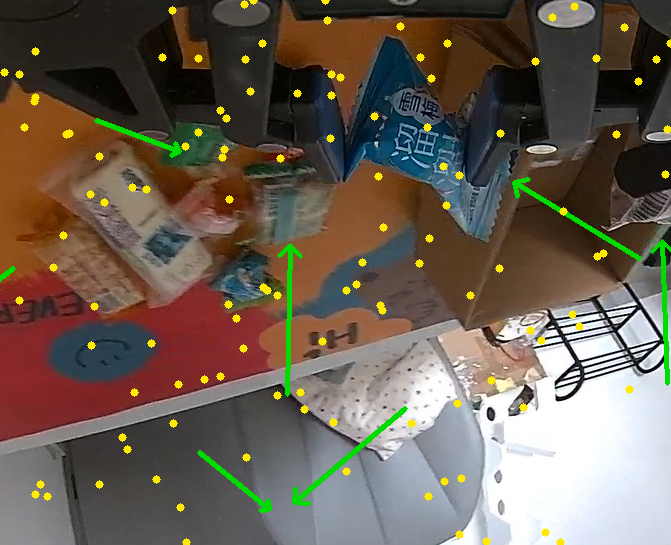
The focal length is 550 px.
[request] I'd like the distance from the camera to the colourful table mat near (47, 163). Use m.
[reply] 0.281 m.
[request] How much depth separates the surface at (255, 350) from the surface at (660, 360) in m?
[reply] 1.650 m.
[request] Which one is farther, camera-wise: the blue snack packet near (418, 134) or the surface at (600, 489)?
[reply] The surface at (600, 489).
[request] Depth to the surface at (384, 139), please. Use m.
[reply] 0.129 m.
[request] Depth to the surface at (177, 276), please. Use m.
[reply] 0.354 m.
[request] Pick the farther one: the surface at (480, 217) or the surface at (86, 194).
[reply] The surface at (86, 194).
